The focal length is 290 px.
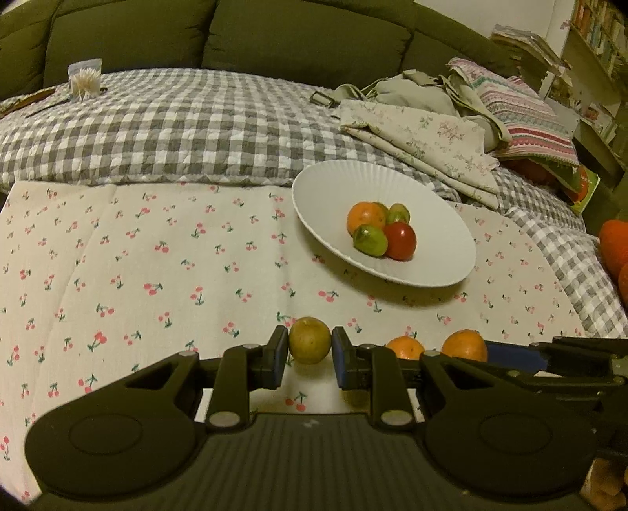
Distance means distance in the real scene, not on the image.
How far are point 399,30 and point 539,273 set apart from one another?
2.548 ft

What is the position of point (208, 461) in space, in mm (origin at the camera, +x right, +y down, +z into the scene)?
(-20, 39, 46)

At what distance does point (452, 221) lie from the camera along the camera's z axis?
0.330 meters

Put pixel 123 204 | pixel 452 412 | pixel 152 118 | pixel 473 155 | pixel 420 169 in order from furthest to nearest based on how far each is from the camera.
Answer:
1. pixel 473 155
2. pixel 420 169
3. pixel 152 118
4. pixel 123 204
5. pixel 452 412

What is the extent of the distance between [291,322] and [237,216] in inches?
5.35

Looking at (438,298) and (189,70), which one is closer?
(438,298)

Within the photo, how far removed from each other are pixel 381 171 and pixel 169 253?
28.1 cm

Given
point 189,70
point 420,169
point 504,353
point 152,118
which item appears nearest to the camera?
point 504,353

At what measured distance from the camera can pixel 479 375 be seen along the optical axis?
0.244ft

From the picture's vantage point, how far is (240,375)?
0.083m

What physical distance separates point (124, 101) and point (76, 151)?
0.118m

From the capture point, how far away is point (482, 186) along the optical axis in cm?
42.2

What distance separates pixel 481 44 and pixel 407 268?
41.06 inches

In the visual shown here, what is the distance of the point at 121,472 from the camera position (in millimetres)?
37

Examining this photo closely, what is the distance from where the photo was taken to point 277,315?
225mm

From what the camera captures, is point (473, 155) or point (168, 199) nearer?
point (168, 199)

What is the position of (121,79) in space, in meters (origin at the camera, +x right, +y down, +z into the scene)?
(-0.451, -0.439, 0.482)

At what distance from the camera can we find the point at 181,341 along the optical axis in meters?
0.192

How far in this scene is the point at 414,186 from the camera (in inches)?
14.38

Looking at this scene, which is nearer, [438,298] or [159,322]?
[159,322]

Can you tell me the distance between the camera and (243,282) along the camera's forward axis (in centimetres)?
24.1

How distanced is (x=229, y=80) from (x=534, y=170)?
78.2 centimetres

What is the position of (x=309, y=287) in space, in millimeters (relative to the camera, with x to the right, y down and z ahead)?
(0, 20, 253)
